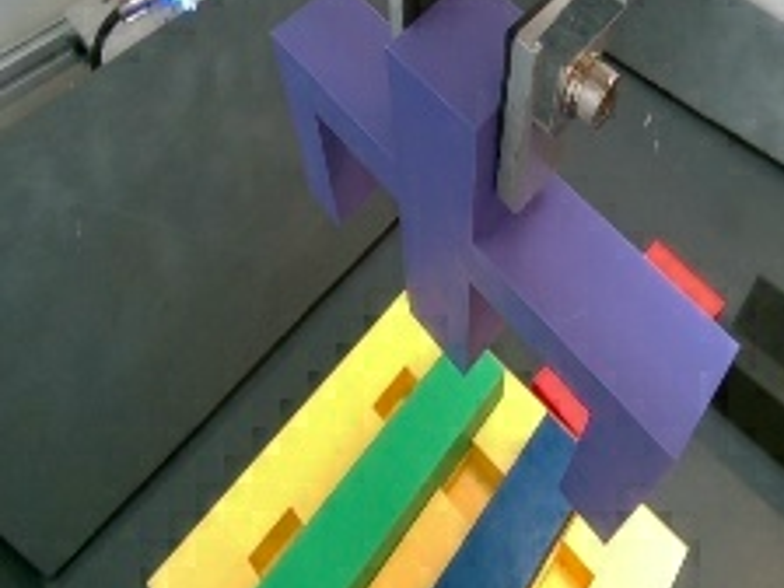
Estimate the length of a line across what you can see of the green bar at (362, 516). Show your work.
Actual size: about 4.1 cm
Opposite edges: (332, 493), (392, 540)
Size in pixels = sqrt((392 - 332)^2 + (540 - 493)^2) = 76 px
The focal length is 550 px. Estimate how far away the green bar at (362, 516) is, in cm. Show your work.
Depth = focal length * actual size / size in pixels = 550 * 4.1 / 76 = 29.7 cm
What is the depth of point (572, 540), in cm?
33.1
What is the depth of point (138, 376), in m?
0.401
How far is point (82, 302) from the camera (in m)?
0.383
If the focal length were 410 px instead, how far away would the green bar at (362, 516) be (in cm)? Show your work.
Depth = focal length * actual size / size in pixels = 410 * 4.1 / 76 = 22.1 cm
